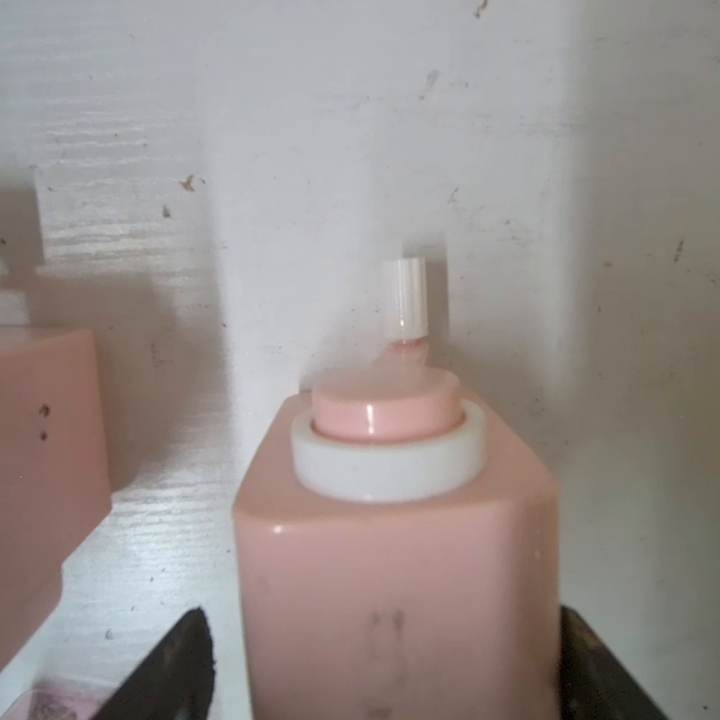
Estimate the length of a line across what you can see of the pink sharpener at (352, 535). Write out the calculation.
True size ≈ 5.0 cm
Edge pixels: (236, 537), (558, 532)
Size in pixels = √((558 - 236)² + (537 - 532)²) = 322 px
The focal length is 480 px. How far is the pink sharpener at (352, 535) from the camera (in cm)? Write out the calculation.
Depth = focal length · true size / size in pixels = 480 · 5.0 / 322 = 7.5 cm
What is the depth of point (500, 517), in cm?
7.1
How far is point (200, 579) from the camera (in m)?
0.15
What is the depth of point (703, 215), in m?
0.14
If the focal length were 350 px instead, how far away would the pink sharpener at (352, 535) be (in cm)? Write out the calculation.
Depth = focal length · true size / size in pixels = 350 · 5.0 / 322 = 5.4 cm
